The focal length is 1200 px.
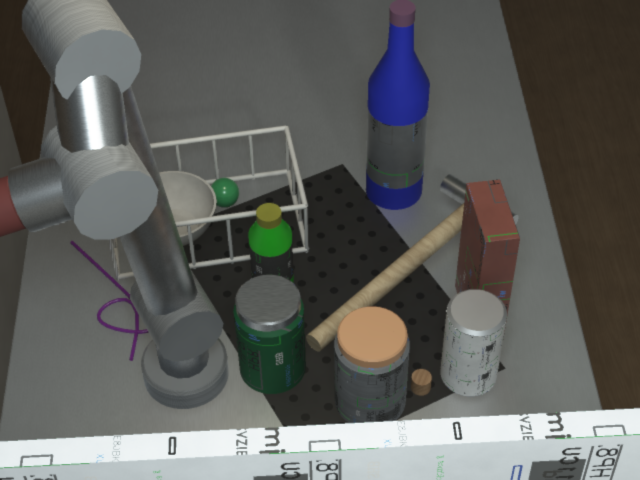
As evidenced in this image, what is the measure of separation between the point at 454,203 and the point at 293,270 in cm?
25.0

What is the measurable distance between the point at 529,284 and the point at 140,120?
0.61 m

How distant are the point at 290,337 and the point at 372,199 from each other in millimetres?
333

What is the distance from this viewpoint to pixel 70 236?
156.4 cm

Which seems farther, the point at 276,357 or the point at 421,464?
the point at 276,357

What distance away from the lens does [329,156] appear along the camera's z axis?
1658 millimetres

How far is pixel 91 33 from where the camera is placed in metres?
0.96

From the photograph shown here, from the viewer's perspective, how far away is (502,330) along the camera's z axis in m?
1.31

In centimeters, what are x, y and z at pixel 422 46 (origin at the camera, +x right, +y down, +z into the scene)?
(15.5, -29.3, 181.6)

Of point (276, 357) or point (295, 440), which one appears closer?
point (295, 440)

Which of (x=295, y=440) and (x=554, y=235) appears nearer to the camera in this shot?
(x=295, y=440)

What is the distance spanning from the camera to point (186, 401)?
4.480ft

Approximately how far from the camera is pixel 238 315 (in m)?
1.31

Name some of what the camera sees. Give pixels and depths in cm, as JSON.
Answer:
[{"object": "can", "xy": [472, 342], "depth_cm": 130.7}]

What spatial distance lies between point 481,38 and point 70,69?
975 mm

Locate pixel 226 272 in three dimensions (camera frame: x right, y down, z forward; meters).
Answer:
(-0.118, 0.041, 1.518)

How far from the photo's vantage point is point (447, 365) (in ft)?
4.48

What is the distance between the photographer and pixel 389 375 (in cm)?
128.2
